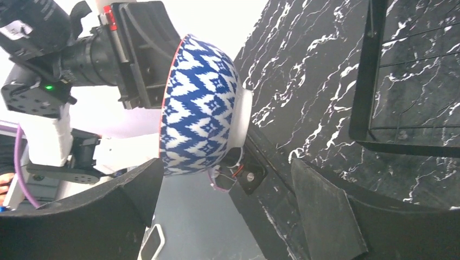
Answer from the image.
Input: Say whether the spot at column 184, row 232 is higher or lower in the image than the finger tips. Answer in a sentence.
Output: In the image, the spot at column 184, row 232 appears lower than the finger tips.
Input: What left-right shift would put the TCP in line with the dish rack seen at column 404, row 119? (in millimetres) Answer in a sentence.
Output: Relative to the jaws, the side-to-side position of the dish rack seen at column 404, row 119 is 241 millimetres right.
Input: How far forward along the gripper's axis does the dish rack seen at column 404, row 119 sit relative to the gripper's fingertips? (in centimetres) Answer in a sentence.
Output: To be level with the dish rack seen at column 404, row 119, the gripper must still advance 12.6 centimetres.
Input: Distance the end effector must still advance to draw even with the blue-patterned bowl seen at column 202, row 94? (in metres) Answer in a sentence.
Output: The forward offset of the blue-patterned bowl seen at column 202, row 94 from the gripper's fingertips along the tool axis is 0.029 metres.
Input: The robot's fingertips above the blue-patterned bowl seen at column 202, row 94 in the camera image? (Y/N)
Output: N.
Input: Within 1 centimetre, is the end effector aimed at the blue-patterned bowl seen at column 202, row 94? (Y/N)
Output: N
